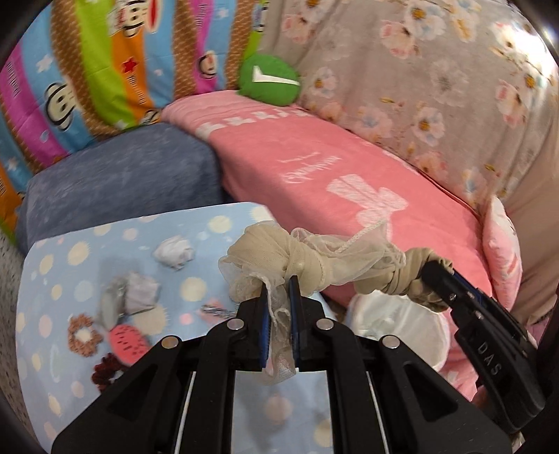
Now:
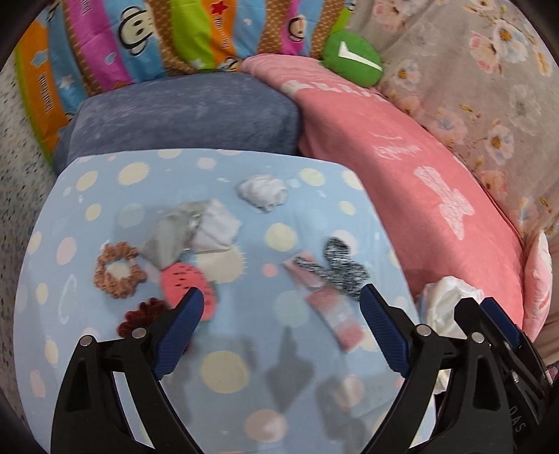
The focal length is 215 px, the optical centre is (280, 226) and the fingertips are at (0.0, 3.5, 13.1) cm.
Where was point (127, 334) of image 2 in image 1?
[98, 382]
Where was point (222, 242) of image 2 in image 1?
[146, 304]
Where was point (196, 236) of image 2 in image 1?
[126, 303]
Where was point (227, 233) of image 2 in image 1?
[148, 296]
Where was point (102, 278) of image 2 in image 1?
[74, 344]
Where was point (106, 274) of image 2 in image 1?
[75, 340]
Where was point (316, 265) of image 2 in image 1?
[220, 309]
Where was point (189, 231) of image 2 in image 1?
[119, 300]
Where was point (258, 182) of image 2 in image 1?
[166, 247]
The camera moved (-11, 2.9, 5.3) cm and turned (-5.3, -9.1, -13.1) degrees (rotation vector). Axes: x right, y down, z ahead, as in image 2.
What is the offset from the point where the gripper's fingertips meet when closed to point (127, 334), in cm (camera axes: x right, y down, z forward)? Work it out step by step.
In image 1: (98, 382)
Lens distortion: too large to triangulate
Estimated depth ≈ 16.1 cm
Right of the camera ≈ -15.9 cm
Down from the camera ≈ 11.3 cm
Offset = (right, down, depth) − fingertips = (-15.9, 11.3, 16.1) − (0.0, 3.5, 13.1) = (-15.9, 7.8, 3.0) cm
Would the fingertips close on that exact spot? no
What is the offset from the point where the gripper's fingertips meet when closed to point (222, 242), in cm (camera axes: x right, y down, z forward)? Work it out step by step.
In image 1: (146, 304)
Lens distortion: too large to triangulate
Estimated depth ≈ 25.8 cm
Right of the camera ≈ -7.1 cm
Down from the camera ≈ 2.0 cm
Offset = (right, down, depth) − fingertips = (-7.1, 2.0, 25.8) − (0.0, 3.5, 13.1) = (-7.1, -1.5, 12.7) cm
Would the fingertips close on that exact spot? no
